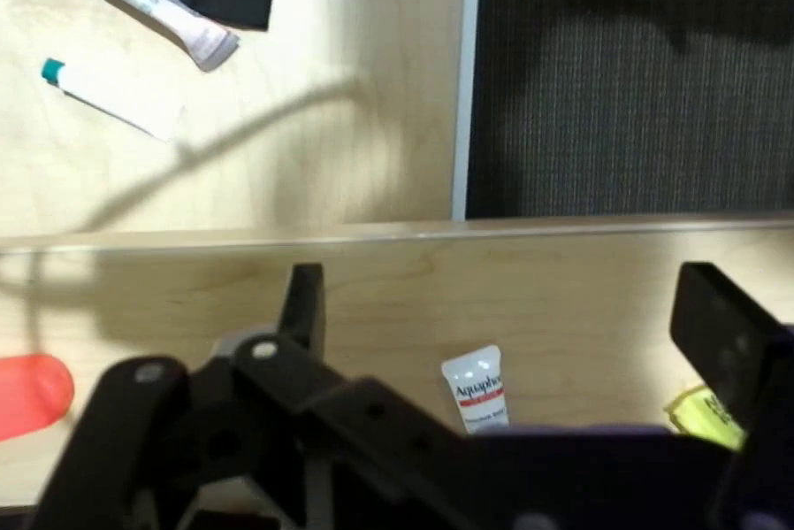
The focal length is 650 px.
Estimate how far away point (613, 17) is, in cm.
105.2
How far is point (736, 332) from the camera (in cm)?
13.3
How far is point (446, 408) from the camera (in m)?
0.322
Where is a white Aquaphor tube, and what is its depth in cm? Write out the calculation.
Pixel: (473, 374)
Endpoints: (455, 400), (502, 383)
Size in the image = √((502 − 455)² + (400 − 383)²) = 50 px
Actual size ≈ 2.4 cm
Distance = focal length × actual size ÷ size in the image = 650 × 2.4 ÷ 50 = 31.2 cm
